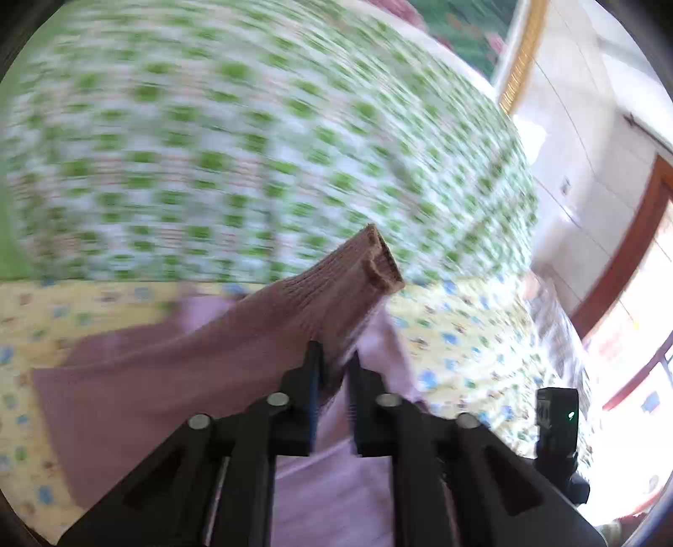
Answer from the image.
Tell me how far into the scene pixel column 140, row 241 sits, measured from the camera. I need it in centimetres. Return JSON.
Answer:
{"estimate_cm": 23.9}
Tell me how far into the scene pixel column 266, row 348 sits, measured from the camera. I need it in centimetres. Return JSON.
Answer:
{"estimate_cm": 15.4}
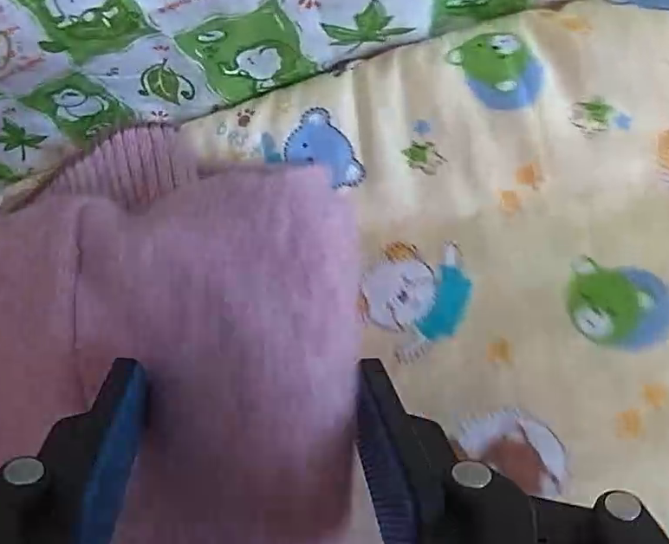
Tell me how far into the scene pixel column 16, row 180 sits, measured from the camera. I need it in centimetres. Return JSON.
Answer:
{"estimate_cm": 21.8}
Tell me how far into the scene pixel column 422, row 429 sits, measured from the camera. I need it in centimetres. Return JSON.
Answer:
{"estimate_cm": 9.6}
